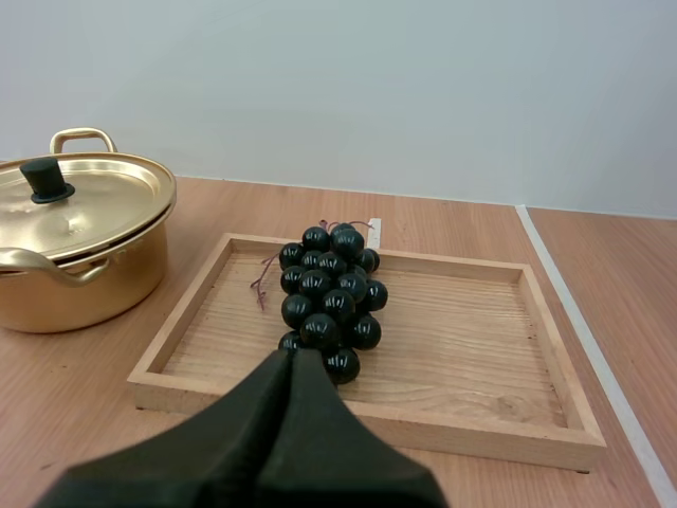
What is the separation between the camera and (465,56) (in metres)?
0.385

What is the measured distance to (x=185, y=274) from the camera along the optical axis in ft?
1.140

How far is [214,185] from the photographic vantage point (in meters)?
0.485

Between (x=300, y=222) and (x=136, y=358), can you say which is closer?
(x=136, y=358)

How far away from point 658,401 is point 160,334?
1.052ft

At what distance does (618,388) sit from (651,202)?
285 mm

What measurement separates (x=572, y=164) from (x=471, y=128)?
4.64 inches

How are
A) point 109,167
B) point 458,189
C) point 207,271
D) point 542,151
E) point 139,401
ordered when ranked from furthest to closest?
point 458,189
point 542,151
point 109,167
point 207,271
point 139,401

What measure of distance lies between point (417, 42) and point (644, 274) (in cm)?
29.9

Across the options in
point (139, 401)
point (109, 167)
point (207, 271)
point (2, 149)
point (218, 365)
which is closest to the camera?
point (139, 401)

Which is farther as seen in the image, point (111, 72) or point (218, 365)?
point (111, 72)

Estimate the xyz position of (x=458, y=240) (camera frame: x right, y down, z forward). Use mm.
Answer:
(116, -16, 408)

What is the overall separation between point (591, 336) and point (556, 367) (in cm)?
7.5

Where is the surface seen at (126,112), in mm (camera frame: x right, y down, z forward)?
(-243, -163, 461)

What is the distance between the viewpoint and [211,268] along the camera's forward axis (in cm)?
32.0

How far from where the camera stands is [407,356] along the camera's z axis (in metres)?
0.274

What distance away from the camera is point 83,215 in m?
0.278

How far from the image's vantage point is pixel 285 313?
0.242 m

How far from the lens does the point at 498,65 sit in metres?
0.386

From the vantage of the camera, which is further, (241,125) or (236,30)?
(241,125)

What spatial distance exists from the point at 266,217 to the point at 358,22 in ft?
0.676

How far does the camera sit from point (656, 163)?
0.425 meters

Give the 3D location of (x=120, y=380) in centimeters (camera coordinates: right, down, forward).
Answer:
(-14.0, 7.8, 25.8)
